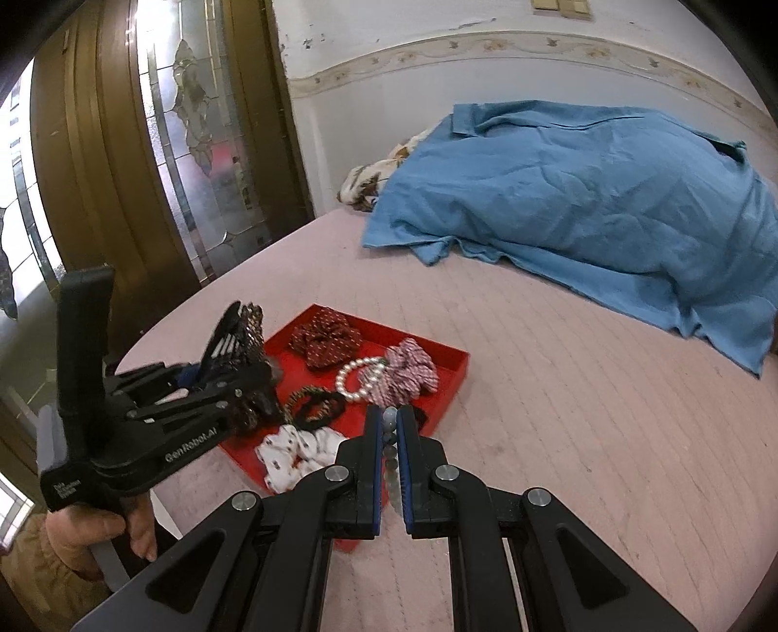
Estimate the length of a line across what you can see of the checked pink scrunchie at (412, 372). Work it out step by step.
True span ≈ 6.7 cm
Edges: (375, 384), (431, 360)
Span in the image = √((431 − 375)² + (384 − 360)²) = 61 px
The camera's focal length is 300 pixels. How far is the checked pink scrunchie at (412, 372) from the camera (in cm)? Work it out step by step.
Distance = focal length × true span ÷ span in the image = 300 × 6.7 ÷ 61 = 33.0 cm
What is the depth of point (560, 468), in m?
0.231
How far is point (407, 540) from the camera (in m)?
0.203
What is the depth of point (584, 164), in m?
0.398
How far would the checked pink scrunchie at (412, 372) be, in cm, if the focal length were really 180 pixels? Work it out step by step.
Distance = focal length × true span ÷ span in the image = 180 × 6.7 ÷ 61 = 19.8 cm
